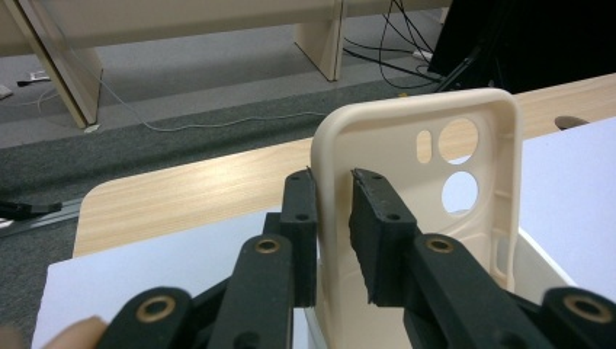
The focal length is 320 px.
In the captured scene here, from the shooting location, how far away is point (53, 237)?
100.2 centimetres

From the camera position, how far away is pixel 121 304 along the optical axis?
0.654 ft

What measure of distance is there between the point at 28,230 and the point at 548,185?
1.353m

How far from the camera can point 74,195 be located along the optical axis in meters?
1.095

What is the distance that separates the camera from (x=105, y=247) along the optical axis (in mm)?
252

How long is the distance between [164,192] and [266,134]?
108.1cm

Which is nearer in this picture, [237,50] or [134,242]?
[134,242]

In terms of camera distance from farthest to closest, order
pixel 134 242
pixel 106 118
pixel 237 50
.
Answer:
pixel 237 50
pixel 106 118
pixel 134 242

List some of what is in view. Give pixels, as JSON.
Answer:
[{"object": "bin", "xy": [538, 262]}]

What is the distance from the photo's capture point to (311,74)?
171.5 centimetres

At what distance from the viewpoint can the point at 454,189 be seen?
0.904 feet

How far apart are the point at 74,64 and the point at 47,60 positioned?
0.632ft

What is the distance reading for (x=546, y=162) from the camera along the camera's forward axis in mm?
306

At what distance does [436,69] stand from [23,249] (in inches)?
65.95

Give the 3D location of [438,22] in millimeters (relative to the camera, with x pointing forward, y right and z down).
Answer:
(2031, 847, -985)

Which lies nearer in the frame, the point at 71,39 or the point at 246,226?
the point at 246,226

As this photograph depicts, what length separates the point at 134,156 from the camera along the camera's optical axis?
123.7 cm

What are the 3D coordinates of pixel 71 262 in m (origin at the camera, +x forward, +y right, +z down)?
(0.217, -0.164, 0.061)
